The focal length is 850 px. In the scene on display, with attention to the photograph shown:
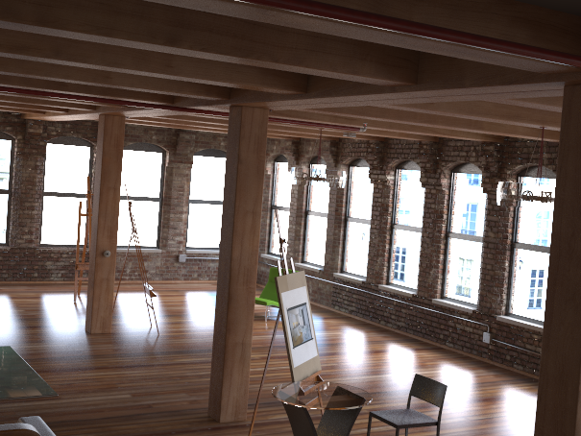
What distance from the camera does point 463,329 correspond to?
40.8ft

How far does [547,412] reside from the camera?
15.1 feet

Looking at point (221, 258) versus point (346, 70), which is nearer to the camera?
point (346, 70)

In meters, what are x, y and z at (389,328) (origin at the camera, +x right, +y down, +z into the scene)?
(1.64, 1.84, 14.03)

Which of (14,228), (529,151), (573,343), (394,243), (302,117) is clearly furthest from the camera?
(14,228)

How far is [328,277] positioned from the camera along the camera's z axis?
1582 centimetres

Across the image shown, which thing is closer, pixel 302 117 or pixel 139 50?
pixel 139 50

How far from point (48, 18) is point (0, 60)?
2.95 m

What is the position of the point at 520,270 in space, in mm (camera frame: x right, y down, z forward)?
(3211, 731, 11661)

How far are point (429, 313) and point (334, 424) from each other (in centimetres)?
719

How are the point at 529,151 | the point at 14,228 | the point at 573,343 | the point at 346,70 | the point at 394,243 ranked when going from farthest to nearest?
the point at 14,228 > the point at 394,243 > the point at 529,151 > the point at 346,70 > the point at 573,343

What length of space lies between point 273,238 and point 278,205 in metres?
0.73

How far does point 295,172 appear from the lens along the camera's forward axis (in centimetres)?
1191

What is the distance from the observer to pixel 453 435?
27.5 ft

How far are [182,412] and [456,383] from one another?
3679 millimetres

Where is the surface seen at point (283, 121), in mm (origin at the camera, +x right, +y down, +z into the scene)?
(-70, -1056, 9331)

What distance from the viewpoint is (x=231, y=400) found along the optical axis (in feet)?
27.6

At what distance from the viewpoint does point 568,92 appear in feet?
15.0

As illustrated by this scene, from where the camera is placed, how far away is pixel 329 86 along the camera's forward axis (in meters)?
6.54

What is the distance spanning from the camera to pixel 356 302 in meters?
15.0

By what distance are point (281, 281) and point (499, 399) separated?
3.82 m

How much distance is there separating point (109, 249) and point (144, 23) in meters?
7.92

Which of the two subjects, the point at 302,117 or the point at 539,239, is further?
the point at 539,239
